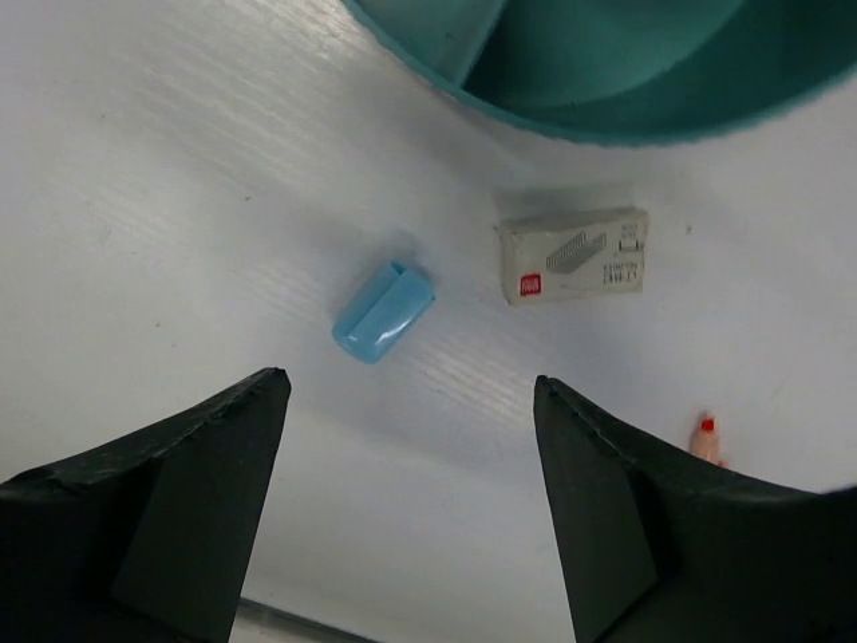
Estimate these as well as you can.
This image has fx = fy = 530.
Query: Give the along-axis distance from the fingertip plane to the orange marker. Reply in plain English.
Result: It's 1.4 in.
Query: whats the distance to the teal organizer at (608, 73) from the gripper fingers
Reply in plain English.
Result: Roughly 4.5 in.
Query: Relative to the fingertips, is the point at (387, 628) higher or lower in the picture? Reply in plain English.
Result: The point at (387, 628) is lower in the picture.
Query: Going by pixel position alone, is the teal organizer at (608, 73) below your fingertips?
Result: No.
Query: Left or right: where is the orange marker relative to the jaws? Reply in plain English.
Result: My answer: right.
